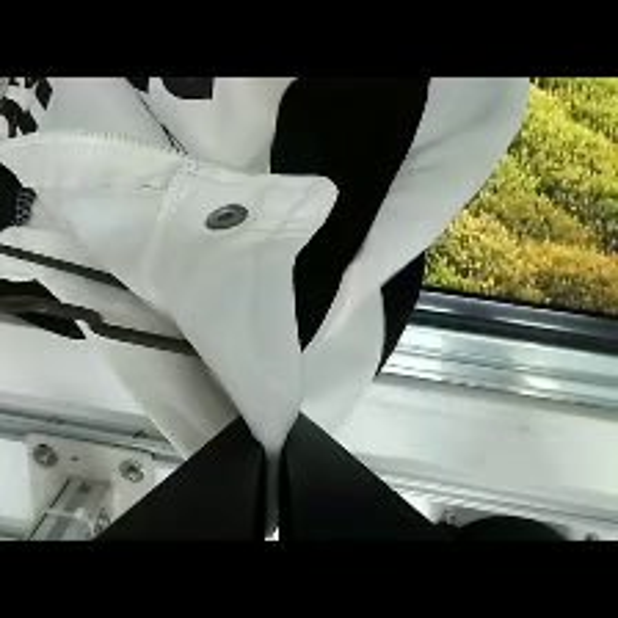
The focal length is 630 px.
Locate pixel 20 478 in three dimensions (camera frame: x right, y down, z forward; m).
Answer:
(-0.212, 0.116, 0.542)

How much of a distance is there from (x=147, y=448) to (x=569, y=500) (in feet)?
1.04

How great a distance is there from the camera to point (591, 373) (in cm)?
42.2

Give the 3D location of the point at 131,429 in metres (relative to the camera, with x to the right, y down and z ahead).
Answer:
(-0.109, 0.069, 0.503)

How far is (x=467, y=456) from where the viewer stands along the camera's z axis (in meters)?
0.46

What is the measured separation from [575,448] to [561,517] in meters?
0.05

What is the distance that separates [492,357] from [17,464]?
390 millimetres

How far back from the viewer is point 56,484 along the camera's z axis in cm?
52.1

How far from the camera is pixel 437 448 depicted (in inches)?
18.24

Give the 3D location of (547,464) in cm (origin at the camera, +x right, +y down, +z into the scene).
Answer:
(20.0, 8.7, 45.3)

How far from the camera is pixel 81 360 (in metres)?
0.49

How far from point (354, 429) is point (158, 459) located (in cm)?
15.7

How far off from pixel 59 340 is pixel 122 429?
8.5 cm

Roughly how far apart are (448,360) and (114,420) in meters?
0.26

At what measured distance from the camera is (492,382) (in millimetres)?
436

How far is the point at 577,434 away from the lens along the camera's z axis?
0.44m

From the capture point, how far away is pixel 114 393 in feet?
1.62

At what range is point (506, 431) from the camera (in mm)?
448
